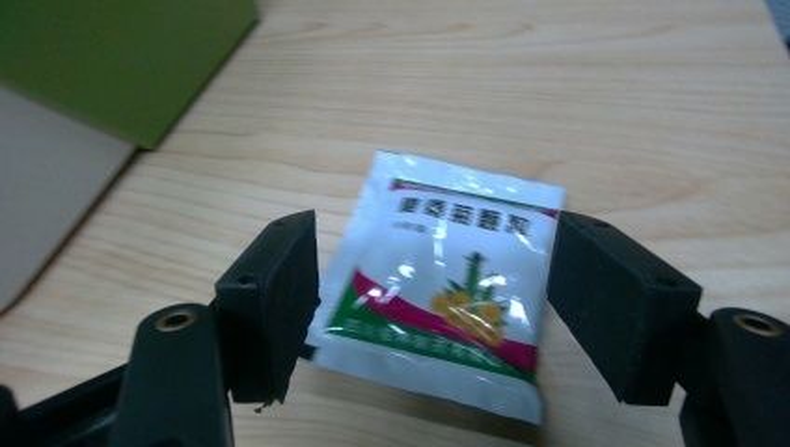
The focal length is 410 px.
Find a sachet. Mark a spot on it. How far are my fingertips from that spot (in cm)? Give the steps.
Where the fingertips would meet: at (426, 254), depth ≈ 11.2 cm
Sachet: at (451, 280), depth ≈ 12.1 cm
Ahead = object depth - fingertip depth = 12.1 - 11.2 = 0.9 cm
Right of the fingertips ≈ 0.8 cm
Down from the fingertips ≈ 0.8 cm
Distance = √(ahead² + right² + down²) = √(0.9² + 0.8² + 0.8²) = 1.4 cm
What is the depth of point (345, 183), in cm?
16.3
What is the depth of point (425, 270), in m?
0.124
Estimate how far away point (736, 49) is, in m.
0.179
